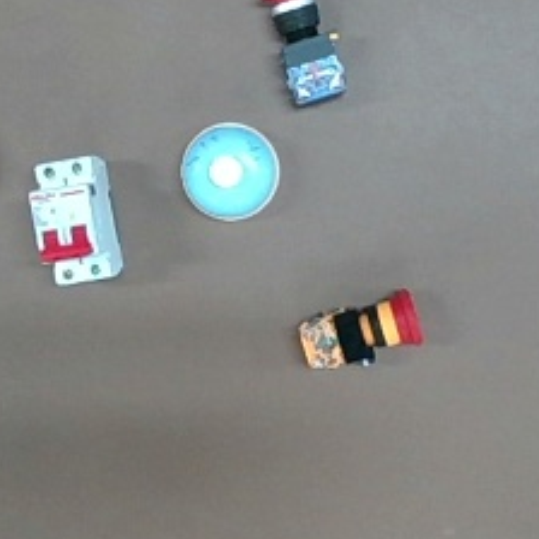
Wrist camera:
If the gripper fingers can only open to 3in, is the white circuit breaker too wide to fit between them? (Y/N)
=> N
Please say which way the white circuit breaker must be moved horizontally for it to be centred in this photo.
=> right
